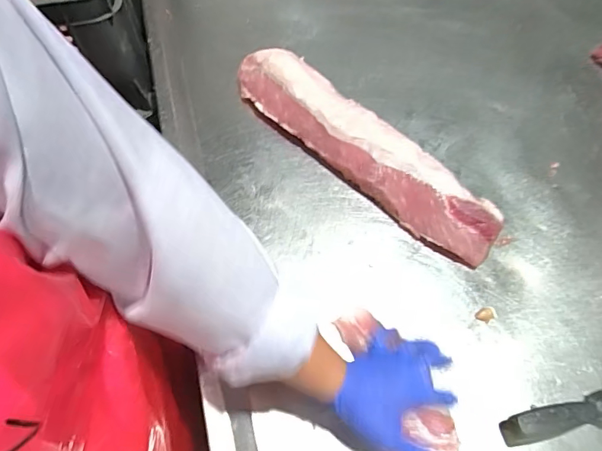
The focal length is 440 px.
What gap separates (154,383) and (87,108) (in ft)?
0.897

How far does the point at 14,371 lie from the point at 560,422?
1.693 feet

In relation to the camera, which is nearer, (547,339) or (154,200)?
(154,200)

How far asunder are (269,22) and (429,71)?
0.321m

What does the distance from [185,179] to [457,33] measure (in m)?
0.742

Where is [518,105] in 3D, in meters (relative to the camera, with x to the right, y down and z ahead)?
(0.373, -0.206, 0.753)

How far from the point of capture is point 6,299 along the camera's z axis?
0.208m

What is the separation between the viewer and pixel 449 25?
86.3 centimetres

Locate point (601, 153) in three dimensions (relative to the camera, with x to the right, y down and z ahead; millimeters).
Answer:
(493, -118, 719)

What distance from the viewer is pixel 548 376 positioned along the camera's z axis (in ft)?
1.755

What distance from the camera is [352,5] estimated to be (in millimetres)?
905

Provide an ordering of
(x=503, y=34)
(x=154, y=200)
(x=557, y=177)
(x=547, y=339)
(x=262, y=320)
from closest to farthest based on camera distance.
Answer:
(x=154, y=200)
(x=262, y=320)
(x=547, y=339)
(x=557, y=177)
(x=503, y=34)

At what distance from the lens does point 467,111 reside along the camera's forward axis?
29.35 inches

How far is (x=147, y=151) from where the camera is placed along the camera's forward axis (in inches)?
11.08

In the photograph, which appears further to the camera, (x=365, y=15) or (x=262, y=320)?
(x=365, y=15)

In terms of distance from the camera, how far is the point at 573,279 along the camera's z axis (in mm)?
601

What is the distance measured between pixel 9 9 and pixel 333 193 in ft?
1.599

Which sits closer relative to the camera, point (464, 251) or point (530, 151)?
point (464, 251)

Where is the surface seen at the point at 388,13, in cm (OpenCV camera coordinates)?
(17.7, -43.0, 88.7)

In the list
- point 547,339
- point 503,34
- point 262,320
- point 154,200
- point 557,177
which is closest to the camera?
point 154,200

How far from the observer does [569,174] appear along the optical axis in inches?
27.11

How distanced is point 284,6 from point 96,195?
759 millimetres

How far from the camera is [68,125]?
9.43 inches
